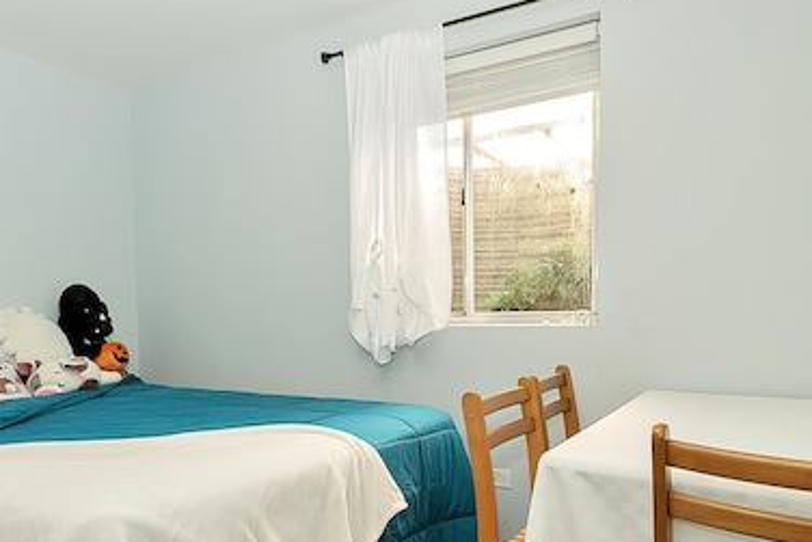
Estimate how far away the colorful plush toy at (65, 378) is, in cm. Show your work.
Opposite edges: (26, 383), (114, 372)
Real size ≈ 38.9 cm
Size in the image = √((114 - 26)² + (383 - 372)²) = 89 px
Focal length ≈ 660 px
Depth = focal length × real size / size in the image = 660 × 38.9 / 89 = 288.5 cm
